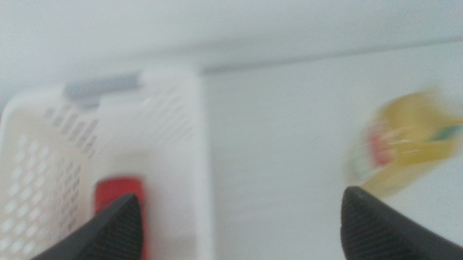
**Question:** If a cover slid in from the right edge of the image, would the yellow bottle at (x=381, y=157) be hidden after or before the red can at (x=119, y=185)?
Options: before | after
**Answer:** before

**Question:** To get the yellow bottle at (x=381, y=157) out of the picture by the shortest sideways route, do I slide it left or right?
Options: left | right
**Answer:** right

